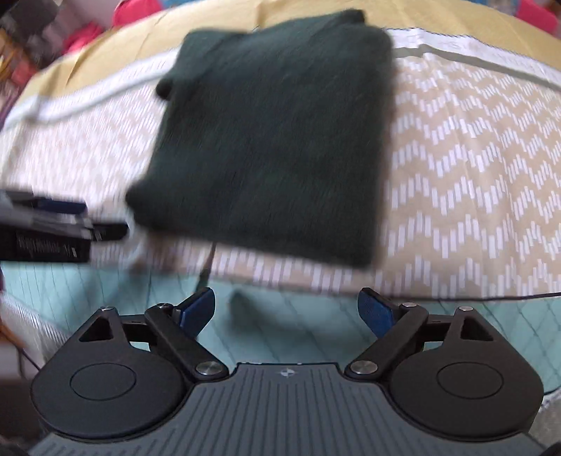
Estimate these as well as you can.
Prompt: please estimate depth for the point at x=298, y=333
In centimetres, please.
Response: 16.0 cm.

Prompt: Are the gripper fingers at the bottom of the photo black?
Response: Yes, they are black.

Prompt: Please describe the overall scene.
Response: A dark, folded piece of fabric lies on a patterned cloth with beige, white, teal and yellowish areas. Two black gripper fingers extend into view from the bottom, and another dark mechanical part is visible at the left edge. Some blurred red or pink items appear near the upper edges.

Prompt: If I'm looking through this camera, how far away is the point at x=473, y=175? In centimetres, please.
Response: 17.2 cm.

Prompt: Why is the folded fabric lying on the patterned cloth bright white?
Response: It is not white; it is very dark.

